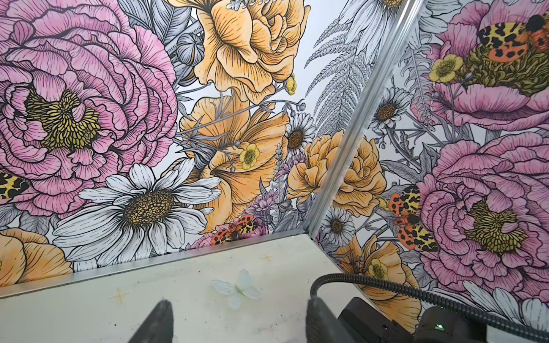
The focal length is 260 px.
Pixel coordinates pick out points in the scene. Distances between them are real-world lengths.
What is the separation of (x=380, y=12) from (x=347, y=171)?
41.0 centimetres

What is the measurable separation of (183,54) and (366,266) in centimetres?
73.8

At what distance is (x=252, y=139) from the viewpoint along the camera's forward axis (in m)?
0.612

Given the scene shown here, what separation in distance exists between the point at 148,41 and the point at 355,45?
1.641 feet

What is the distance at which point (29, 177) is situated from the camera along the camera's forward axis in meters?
0.365

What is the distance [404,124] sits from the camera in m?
0.726

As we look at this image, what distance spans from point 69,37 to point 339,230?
0.828 meters

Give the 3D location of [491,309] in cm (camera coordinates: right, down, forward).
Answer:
(45.2, 27.3, 61.1)

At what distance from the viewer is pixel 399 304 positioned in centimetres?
74.3

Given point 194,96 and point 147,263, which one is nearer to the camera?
point 194,96

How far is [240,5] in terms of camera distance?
0.453m

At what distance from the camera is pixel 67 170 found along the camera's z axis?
1.297 ft

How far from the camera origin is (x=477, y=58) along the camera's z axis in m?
0.615

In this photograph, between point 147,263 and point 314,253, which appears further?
point 314,253

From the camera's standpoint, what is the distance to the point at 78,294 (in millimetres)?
443

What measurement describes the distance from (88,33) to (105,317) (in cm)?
44.7

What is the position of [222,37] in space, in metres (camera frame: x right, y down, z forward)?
(-0.097, -0.231, 0.459)

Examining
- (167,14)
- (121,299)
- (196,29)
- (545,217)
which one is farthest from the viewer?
(545,217)

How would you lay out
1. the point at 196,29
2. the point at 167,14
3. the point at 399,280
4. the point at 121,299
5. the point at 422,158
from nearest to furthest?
the point at 167,14 < the point at 196,29 < the point at 121,299 < the point at 422,158 < the point at 399,280

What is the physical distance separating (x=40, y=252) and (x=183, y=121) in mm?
355

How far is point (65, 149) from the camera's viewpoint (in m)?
0.381

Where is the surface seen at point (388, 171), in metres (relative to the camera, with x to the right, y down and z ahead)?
(0.309, -0.001, 0.760)

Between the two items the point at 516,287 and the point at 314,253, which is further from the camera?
the point at 314,253
